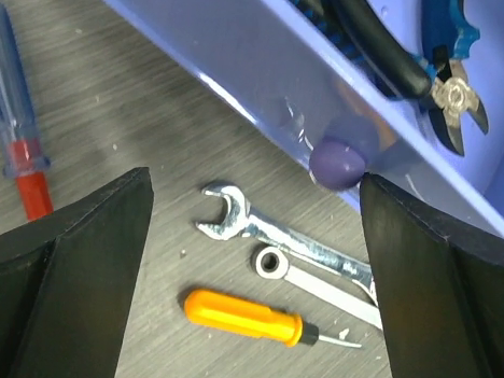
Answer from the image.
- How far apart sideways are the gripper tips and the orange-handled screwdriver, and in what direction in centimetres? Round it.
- Should be 1cm left.
